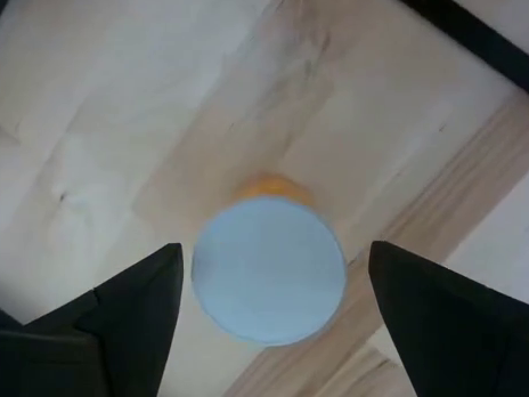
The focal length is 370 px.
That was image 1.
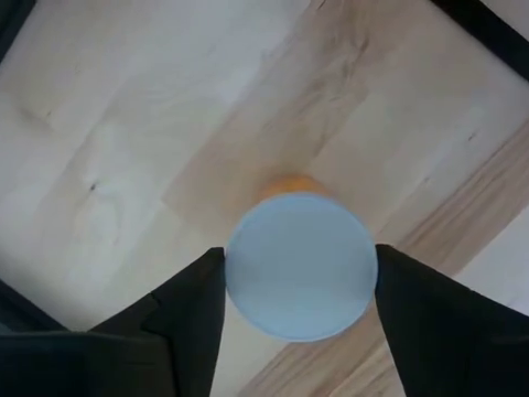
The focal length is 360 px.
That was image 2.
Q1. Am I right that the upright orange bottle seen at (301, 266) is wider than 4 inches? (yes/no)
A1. no

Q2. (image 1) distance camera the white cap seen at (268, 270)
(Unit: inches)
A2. Along the camera's viewing axis, the white cap seen at (268, 270) is 4.3 inches out.

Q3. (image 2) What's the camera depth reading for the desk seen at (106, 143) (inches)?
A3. The camera sees the desk seen at (106, 143) at a depth of 6.6 inches.

